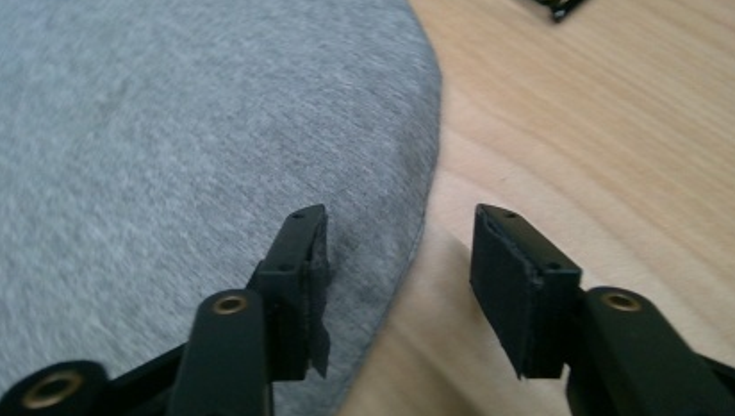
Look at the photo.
estimated depth of pixel (637, 204) = 116 millimetres.
table position in the image = (614, 129)
pixel (405, 100) z-depth = 129 millimetres.
